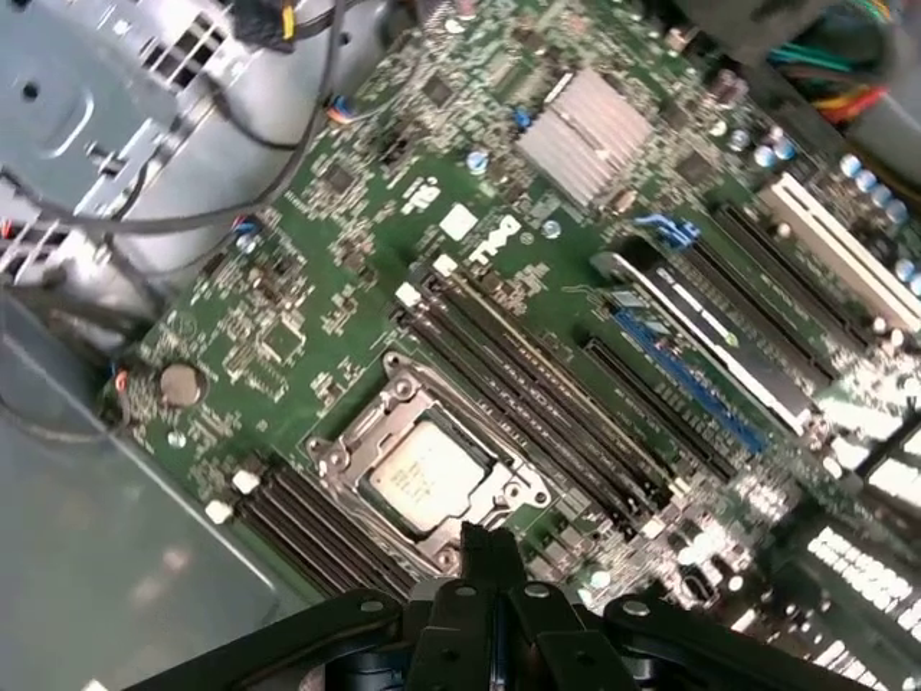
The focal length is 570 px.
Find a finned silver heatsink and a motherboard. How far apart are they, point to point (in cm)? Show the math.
Finned silver heatsink: pixel (590, 133), depth ~ 24.6 cm
Motherboard: pixel (557, 301), depth ~ 26.5 cm
Offset across the image ~ 7.2 cm
Depth offset = 26.5 - 24.6 = 1.9 cm
Straight-line distance = sqrt(offset across the image**2 + depth offset**2) = sqrt(7.2**2 + 1.9**2) = 7.4 cm
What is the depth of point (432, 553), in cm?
27.4
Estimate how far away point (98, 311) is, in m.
0.29
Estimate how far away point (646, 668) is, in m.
0.10
